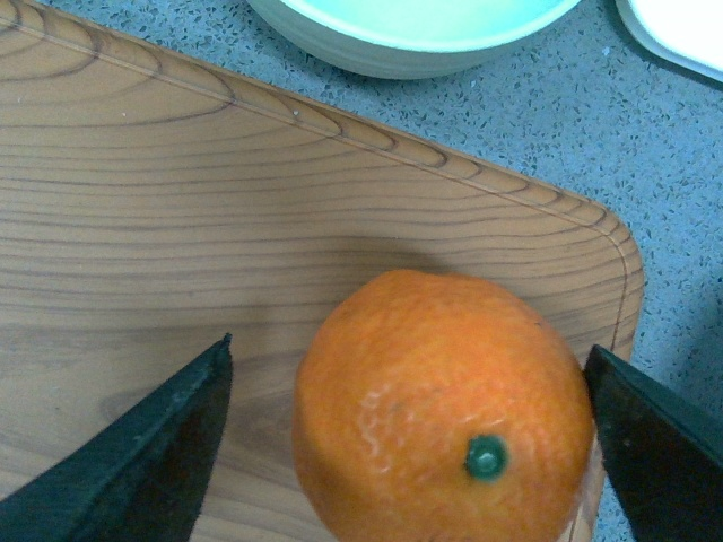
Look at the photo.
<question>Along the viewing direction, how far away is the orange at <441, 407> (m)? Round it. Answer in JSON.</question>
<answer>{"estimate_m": 0.08}</answer>
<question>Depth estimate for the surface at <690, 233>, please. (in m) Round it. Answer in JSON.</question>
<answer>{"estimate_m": 0.19}</answer>
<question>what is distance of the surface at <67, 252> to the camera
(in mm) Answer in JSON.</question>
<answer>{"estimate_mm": 143}</answer>
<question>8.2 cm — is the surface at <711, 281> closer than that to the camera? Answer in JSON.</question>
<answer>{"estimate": false}</answer>
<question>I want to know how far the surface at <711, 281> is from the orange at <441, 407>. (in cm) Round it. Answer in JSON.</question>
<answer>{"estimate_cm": 18}</answer>
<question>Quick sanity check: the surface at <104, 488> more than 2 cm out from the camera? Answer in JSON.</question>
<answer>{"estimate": true}</answer>
